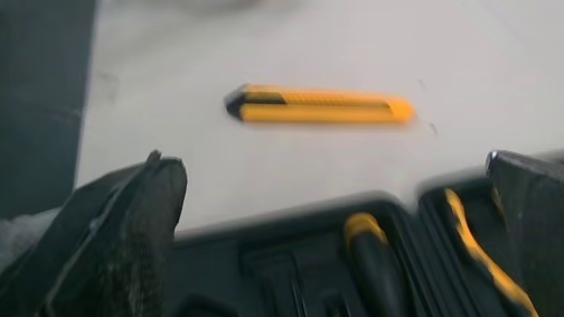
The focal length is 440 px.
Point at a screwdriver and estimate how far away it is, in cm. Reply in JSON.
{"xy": [377, 267], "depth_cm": 22.6}
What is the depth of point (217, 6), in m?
0.45
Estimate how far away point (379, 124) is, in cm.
32.4
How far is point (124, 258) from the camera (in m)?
0.07
